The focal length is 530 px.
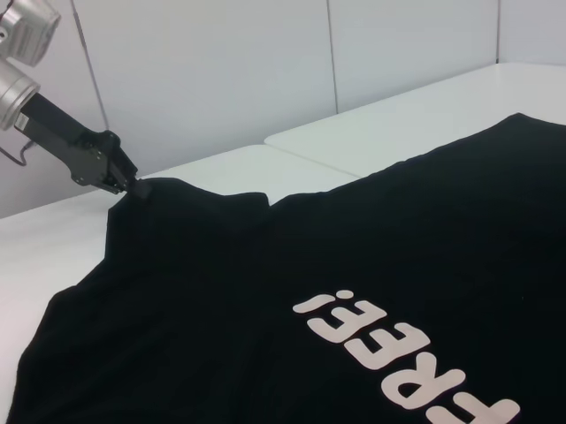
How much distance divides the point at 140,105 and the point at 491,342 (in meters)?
0.623

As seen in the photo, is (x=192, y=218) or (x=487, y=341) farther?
(x=192, y=218)

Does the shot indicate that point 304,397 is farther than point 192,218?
No

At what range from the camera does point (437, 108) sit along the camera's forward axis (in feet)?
2.955

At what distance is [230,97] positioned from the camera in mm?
867

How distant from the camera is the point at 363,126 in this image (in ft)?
2.849

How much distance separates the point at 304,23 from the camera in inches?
34.84

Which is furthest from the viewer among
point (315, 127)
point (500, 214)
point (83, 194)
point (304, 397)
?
point (315, 127)

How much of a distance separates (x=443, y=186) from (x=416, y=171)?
59 millimetres

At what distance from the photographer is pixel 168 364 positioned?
1.220ft

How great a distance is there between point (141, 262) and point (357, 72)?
607 millimetres

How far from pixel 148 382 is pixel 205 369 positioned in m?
0.038

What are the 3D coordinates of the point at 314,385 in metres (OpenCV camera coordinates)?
(0.016, 0.107, 0.332)

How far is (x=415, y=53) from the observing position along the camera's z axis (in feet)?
3.334

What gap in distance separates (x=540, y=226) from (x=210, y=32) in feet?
1.825

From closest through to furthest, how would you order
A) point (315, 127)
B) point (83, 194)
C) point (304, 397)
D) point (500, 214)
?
point (304, 397) < point (500, 214) < point (83, 194) < point (315, 127)

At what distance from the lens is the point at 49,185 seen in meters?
0.777

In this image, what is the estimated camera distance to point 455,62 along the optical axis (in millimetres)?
1071

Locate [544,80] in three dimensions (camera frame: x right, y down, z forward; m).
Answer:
(0.453, -0.235, 0.958)

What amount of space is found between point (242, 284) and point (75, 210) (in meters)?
0.339

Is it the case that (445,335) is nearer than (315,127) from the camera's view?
Yes

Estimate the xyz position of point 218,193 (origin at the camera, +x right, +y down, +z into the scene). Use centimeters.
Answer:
(-8.9, -2.6, 68.2)

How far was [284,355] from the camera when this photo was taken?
1.194 feet
